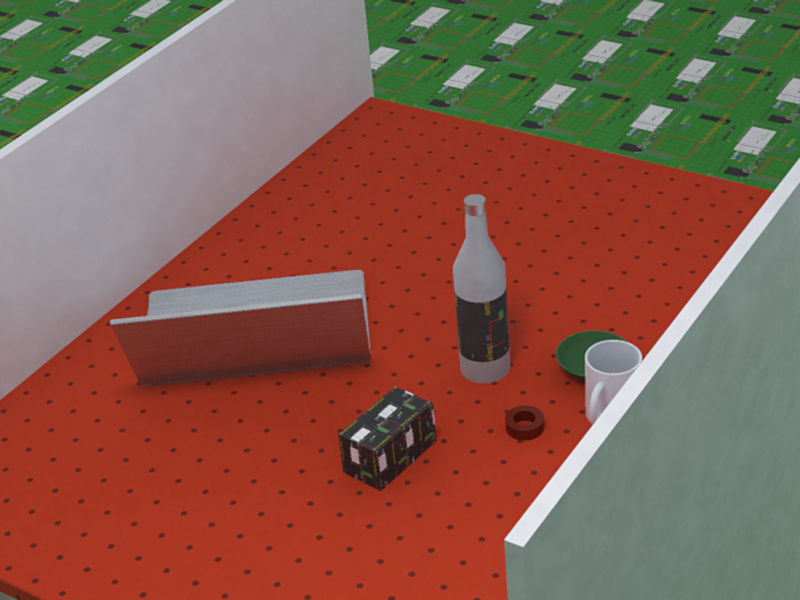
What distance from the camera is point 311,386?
2.40 meters

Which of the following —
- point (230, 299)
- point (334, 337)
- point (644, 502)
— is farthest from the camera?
point (230, 299)

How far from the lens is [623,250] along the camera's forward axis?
2.62 m

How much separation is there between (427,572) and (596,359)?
42.2 cm

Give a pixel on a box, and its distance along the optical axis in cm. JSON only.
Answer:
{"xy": [387, 438], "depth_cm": 217.2}

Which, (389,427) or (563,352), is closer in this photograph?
(389,427)

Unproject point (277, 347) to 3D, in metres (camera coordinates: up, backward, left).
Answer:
(-0.071, -2.349, 0.182)

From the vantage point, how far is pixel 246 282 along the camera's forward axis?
261.4 centimetres

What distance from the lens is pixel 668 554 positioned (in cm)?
185.9

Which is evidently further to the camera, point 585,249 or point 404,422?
point 585,249

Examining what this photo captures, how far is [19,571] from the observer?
6.969ft

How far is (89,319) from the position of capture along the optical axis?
2564mm

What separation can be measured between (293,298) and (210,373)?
0.739 ft

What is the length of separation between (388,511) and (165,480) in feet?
1.09

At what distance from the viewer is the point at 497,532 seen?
6.923ft

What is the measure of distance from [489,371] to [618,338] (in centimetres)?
20.4

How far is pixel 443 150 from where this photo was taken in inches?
115.44

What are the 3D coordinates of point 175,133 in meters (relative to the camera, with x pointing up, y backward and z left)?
(0.277, -2.629, 0.374)
